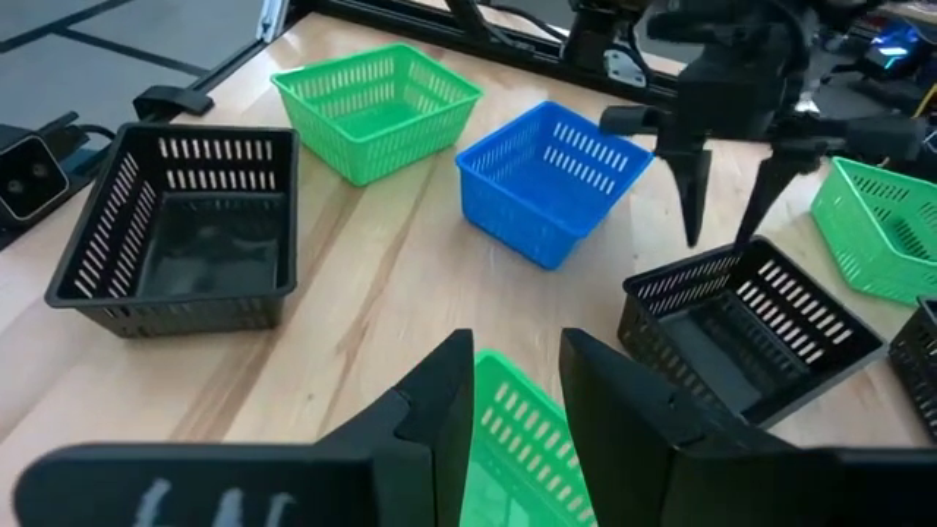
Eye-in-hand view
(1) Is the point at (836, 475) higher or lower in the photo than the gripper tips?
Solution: Lower
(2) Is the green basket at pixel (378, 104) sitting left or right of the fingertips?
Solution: Left
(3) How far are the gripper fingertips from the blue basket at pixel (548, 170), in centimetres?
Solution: 37.5 centimetres
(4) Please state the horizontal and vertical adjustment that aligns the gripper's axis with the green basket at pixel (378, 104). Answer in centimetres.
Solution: 10.5 centimetres left, 4.2 centimetres up
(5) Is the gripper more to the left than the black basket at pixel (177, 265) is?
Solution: Nope
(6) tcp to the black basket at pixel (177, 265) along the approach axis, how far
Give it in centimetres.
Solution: 19.1 centimetres
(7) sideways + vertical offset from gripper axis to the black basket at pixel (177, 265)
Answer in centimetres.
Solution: 20.2 centimetres left, 5.1 centimetres down
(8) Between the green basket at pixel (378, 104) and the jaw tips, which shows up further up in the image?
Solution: The green basket at pixel (378, 104)
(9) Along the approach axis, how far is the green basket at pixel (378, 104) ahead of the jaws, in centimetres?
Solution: 40.9 centimetres
